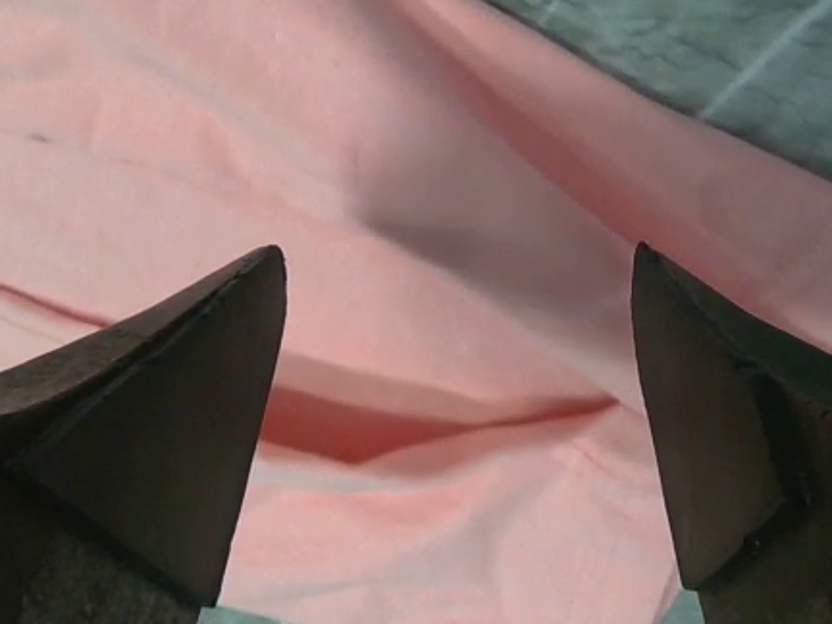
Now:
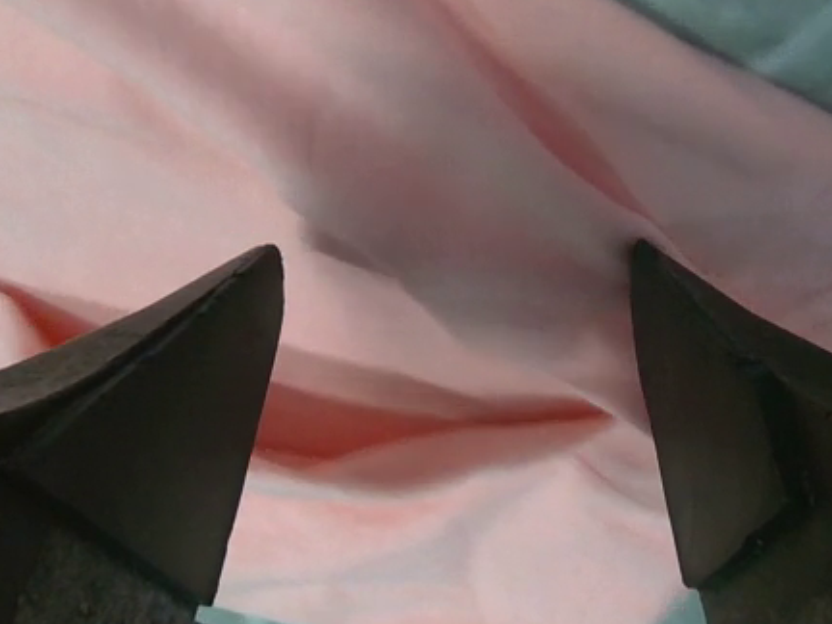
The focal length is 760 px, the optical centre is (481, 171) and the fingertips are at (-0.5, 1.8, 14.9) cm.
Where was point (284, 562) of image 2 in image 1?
[328, 565]
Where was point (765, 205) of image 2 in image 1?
[708, 214]
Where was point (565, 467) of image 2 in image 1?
[570, 458]
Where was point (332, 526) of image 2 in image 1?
[370, 528]
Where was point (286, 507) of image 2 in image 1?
[332, 512]
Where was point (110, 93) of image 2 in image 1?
[195, 152]
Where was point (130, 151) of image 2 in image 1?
[207, 199]
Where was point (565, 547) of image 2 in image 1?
[573, 540]
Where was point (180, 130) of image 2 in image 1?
[248, 176]
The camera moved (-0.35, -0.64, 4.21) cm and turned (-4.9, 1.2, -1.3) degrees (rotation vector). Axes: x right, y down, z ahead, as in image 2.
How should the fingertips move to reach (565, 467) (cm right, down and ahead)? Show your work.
Same point in image 1: (570, 458)
Lens distortion: small
Without the rotation = (570, 458) rotated by (4.9, -1.2, 1.3) degrees = (546, 387)
Shift in y = 387 − 467 = -80 px
Pixels from centre = 387 − 171 = 216 px
Depth = (focal length × move down − pixels from centre × move ahead) / shift = (760 × (-0.64) − 216 × 4.21) / (-80) = (-486.4 − 909.36) / (-80) = -1395.76 / (-80) = 17.4 cm
Right of the camera = (x − centre x) × depth / focal length = (565 − 481) × 17.4 / 760 = 1.9 cm
Down from the camera = (y − centre y) × depth / focal length = (467 − 171) × 17.4 / 760 = 6.8 cm
Offset = (right, down, depth) − fingertips = (1.9, 6.8, 17.4) − (-0.5, 1.8, 14.9) = (2.4, 5.0, 2.5) cm
Between the fingers? no
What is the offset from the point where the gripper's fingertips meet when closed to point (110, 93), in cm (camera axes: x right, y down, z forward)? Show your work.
Same point in image 1: (195, 152)
Lens distortion: small
Without the rotation = (195, 152) rotated by (4.9, -1.2, 1.3) degrees = (176, 79)
Shift in x = 176 − 110 = 66 px
Pixels from centre = 176 − 481 = -305 px
Depth = (focal length × move right − pixels from centre × move ahead) / shift = (760 × (-0.35) − (-305) × 4.21) / 66 = (-266 − (-1284.05)) / 66 = 1018.05 / 66 = 15.4 cm
Right of the camera = (x − centre x) × depth / focal length = (110 − 481) × 15.4 / 760 = -7.5 cm
Down from the camera = (y − centre y) × depth / focal length = (93 − 171) × 15.4 / 760 = -1.6 cm
Offset = (right, down, depth) − fingertips = (-7.5, -1.6, 15.4) − (-0.5, 1.8, 14.9) = (-7.0, -3.4, 0.5) cm
Between the fingers? no
